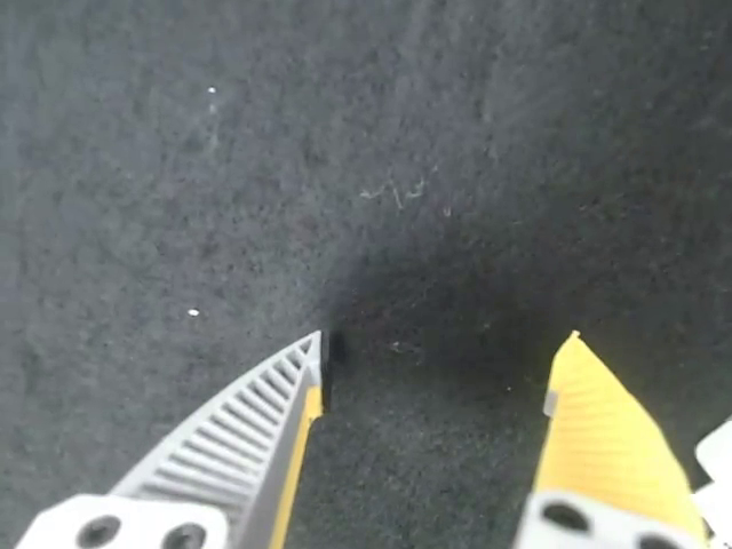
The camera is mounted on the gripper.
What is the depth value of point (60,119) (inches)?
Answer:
4.4 inches
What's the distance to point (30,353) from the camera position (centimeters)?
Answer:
13.0 centimeters
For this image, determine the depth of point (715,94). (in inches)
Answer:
4.2 inches
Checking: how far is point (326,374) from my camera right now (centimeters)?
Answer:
11.7 centimeters
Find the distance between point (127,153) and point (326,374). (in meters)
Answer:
0.065 meters
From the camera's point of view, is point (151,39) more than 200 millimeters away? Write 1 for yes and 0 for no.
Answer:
0
